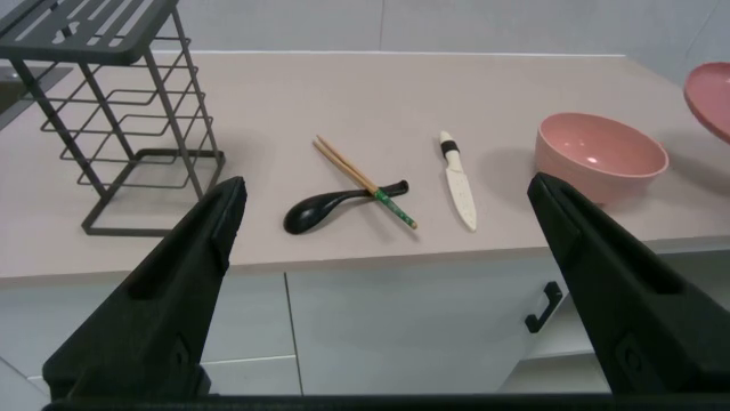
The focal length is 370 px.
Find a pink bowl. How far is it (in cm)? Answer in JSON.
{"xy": [597, 153], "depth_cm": 51.4}
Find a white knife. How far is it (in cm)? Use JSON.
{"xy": [457, 180], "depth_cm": 48.3}
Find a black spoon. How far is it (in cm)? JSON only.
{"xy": [308, 212], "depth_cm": 40.7}
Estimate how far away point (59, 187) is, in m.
0.451
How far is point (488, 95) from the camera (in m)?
0.709
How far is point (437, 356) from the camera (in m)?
0.607
